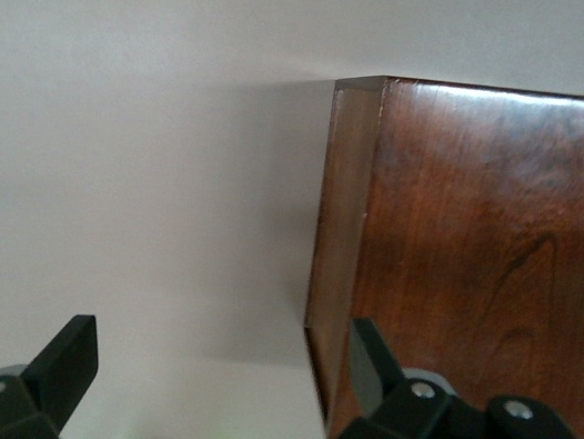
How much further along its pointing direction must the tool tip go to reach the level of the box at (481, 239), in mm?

195 millimetres.

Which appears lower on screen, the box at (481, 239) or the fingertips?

In the photo, the fingertips appear lower than the box at (481, 239).

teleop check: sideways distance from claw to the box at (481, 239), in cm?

20.4 centimetres right, roughly.

